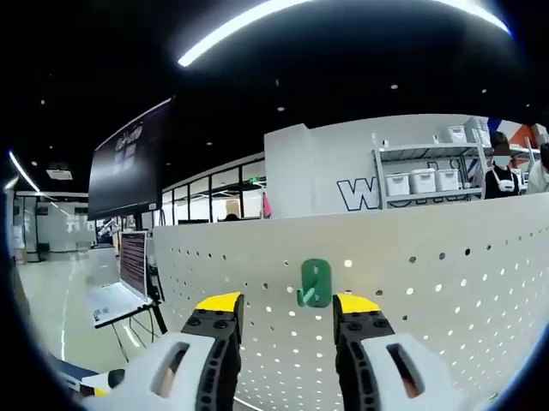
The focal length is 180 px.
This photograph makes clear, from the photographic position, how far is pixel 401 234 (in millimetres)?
112

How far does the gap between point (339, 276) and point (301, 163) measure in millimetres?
2688

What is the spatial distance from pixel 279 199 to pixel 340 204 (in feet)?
3.063

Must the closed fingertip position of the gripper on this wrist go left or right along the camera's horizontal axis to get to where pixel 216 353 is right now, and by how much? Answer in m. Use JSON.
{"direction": "left", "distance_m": 0.036}

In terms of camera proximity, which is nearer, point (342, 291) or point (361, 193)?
point (342, 291)

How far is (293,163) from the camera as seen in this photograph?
9.045 ft

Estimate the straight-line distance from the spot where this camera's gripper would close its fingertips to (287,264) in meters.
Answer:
0.029

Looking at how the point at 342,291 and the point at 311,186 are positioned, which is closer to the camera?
the point at 342,291

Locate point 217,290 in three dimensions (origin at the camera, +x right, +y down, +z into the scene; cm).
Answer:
(-8.2, 9.8, 19.5)

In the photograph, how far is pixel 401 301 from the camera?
0.353 feet

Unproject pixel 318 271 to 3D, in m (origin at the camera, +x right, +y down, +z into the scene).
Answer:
(0.027, 0.049, 0.140)

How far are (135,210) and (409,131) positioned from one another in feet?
9.926

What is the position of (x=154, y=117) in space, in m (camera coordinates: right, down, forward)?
(-0.414, -0.296, 0.410)

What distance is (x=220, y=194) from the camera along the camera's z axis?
4.228m

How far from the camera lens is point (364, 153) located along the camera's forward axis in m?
2.369

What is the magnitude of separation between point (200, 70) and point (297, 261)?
7.756ft

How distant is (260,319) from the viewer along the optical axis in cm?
16.7

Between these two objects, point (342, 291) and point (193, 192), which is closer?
point (342, 291)

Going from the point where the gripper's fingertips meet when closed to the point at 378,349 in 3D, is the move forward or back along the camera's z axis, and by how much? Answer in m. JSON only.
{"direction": "back", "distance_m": 0.081}

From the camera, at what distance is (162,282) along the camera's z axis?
274mm

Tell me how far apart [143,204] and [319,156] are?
2.593 meters

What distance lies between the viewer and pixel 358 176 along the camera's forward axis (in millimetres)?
2424

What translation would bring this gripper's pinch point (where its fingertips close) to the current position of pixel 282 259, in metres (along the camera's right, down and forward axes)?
(-0.013, -0.012, 0.027)

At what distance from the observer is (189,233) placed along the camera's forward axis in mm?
220

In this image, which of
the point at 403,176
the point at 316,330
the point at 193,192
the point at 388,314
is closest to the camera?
the point at 388,314

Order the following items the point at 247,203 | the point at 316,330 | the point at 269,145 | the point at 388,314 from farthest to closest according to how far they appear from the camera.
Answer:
the point at 247,203 → the point at 269,145 → the point at 316,330 → the point at 388,314

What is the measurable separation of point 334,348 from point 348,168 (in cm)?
262.5
